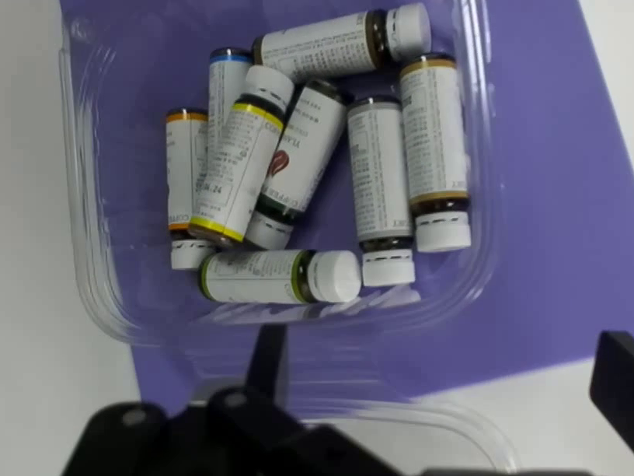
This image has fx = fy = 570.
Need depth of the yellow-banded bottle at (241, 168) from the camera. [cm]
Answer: 24.3 cm
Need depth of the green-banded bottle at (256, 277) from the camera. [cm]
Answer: 25.2 cm
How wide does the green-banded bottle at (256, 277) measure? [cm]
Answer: 2.4 cm
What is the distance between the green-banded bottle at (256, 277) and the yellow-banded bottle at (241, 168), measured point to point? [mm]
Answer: 47 mm
